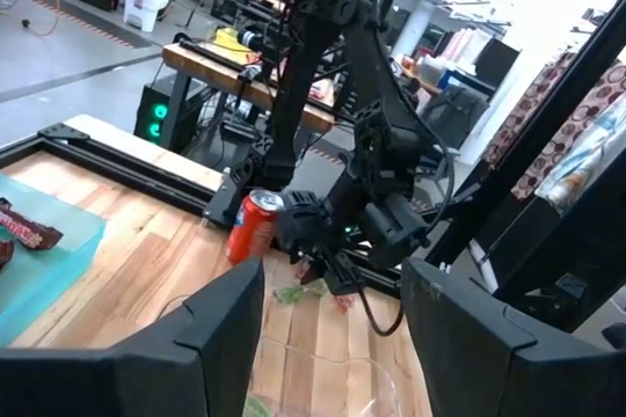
Operator: Along the tool's pointing axis, how far past the tip is the blue tray at <28, 299> (cm)? A rough figure will do. Number only.
Robot: 22
Operator: Would a move to the left bring the gripper in line with the blue tray at <28, 299>?
Robot: Yes
